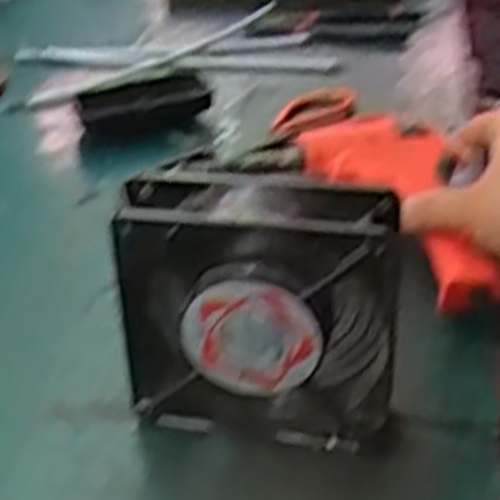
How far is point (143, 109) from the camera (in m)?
0.70
